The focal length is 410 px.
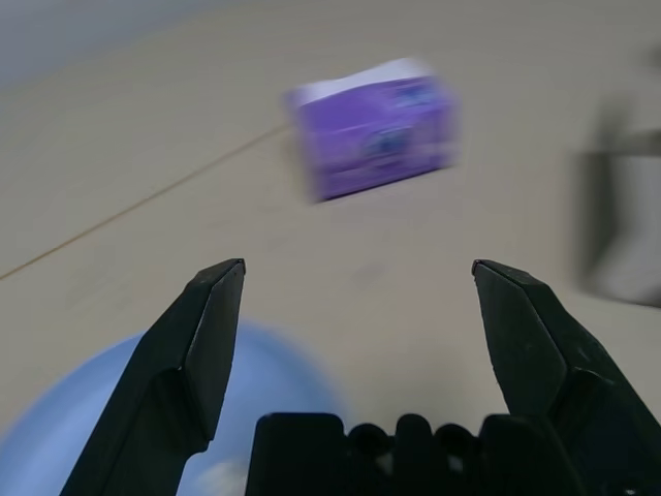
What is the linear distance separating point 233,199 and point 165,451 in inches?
12.21

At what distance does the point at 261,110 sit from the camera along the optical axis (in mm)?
493

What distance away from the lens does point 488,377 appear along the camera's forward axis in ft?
0.708

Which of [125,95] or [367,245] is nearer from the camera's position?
[367,245]

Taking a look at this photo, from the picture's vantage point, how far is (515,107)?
399mm

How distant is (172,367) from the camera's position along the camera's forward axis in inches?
2.98

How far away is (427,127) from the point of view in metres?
0.319

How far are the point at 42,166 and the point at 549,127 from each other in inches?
22.09

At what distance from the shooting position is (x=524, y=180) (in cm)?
32.1

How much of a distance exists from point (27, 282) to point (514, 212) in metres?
0.396

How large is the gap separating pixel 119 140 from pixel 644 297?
546 mm

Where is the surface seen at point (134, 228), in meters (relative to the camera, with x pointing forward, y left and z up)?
(0.365, 0.176, 0.018)

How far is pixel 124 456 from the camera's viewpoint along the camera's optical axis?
0.063 m

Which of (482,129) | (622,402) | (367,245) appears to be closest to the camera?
(622,402)

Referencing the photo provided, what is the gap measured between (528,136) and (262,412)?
1.048ft

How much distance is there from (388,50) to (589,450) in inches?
22.71

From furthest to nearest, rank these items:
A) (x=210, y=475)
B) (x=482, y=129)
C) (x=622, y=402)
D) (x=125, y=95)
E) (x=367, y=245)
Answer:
1. (x=125, y=95)
2. (x=482, y=129)
3. (x=367, y=245)
4. (x=210, y=475)
5. (x=622, y=402)

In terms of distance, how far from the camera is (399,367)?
0.229 m

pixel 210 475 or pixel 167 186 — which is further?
pixel 167 186

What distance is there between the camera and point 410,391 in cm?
21.8

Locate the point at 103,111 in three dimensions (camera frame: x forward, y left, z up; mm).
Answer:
(580, 326, 197)

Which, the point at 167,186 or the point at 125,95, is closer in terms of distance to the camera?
the point at 167,186

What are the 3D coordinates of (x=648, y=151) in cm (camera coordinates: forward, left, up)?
(31.7, -25.1, 7.6)
